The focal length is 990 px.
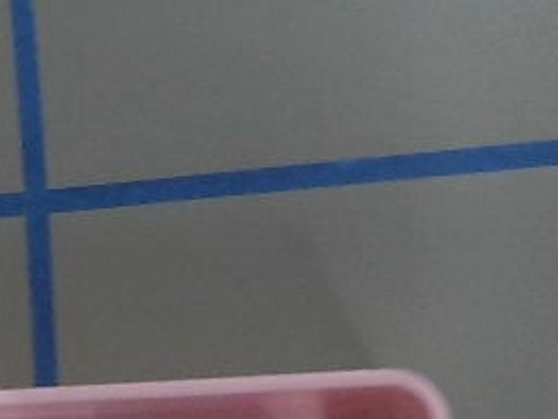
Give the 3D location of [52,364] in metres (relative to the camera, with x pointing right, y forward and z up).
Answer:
(-0.090, 0.389, -0.062)

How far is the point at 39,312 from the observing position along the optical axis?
15.46 inches

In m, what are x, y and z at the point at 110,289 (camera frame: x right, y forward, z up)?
(-0.067, 0.391, -0.032)

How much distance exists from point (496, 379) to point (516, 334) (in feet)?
0.060

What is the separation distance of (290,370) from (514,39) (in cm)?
15.4

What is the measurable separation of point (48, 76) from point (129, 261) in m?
0.085

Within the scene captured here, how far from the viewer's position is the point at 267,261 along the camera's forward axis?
386 mm

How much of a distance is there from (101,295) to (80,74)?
9.2 cm

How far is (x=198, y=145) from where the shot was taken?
1.298 feet

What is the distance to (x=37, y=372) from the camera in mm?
389

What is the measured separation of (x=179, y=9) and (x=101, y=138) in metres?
0.062

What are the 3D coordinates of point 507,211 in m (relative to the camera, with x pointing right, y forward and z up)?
(0.086, 0.379, -0.001)

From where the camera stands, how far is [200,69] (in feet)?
1.312

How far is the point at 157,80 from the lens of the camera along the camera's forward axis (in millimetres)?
401

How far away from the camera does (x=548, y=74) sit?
38.4 cm

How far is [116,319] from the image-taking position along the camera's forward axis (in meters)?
0.389

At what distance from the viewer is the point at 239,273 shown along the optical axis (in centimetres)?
38.6

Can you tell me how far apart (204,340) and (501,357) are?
11.2cm
